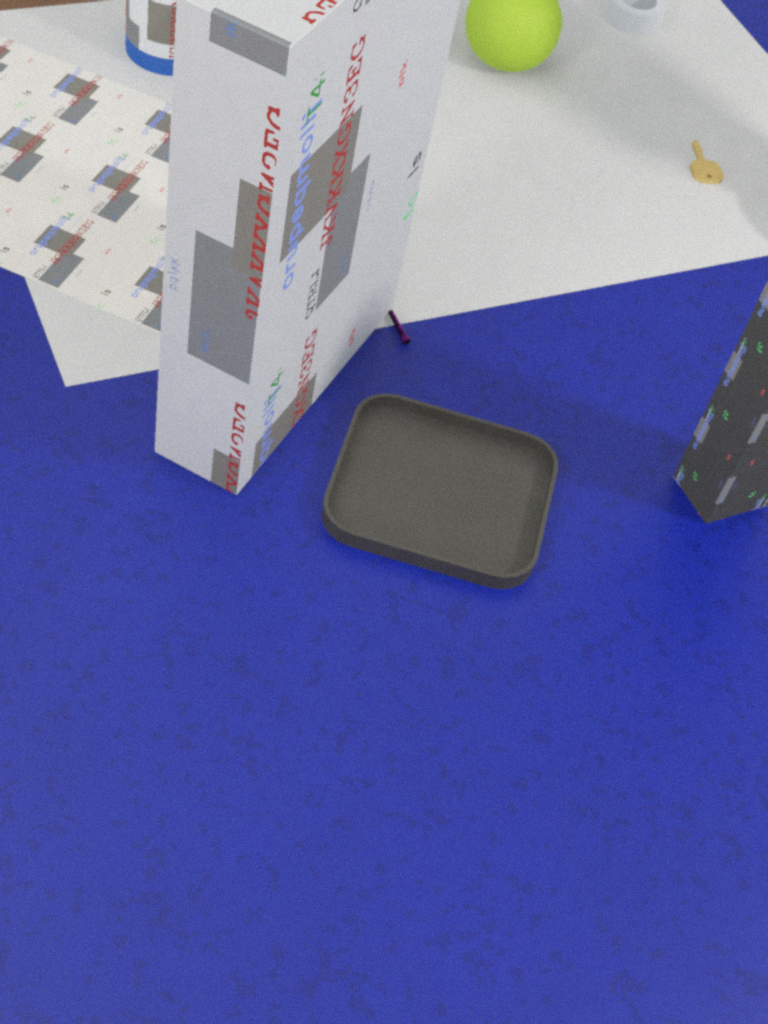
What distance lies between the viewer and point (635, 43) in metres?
1.207

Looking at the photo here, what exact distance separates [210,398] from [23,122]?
34.7 centimetres

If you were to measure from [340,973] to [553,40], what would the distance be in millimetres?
741

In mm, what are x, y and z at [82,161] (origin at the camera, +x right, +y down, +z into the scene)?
(-209, -242, 1010)

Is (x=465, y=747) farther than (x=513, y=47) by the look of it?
No

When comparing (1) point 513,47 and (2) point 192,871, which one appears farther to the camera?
(1) point 513,47

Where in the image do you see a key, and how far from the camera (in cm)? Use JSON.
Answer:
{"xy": [705, 167], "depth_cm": 111.1}

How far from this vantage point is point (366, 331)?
36.86 inches

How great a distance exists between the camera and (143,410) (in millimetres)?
879

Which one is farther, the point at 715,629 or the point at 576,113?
the point at 576,113

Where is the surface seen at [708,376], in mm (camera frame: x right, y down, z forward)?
(217, -90, 974)

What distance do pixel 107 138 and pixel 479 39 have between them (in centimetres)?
30.0

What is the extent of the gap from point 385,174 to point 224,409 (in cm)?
16.0

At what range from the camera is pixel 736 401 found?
0.834 meters

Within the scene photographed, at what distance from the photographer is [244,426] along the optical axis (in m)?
0.802

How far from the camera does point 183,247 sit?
0.729 m

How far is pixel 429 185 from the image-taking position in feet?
3.452

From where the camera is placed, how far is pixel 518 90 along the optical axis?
1.141m

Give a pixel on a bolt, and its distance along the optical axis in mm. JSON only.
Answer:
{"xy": [399, 328], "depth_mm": 950}
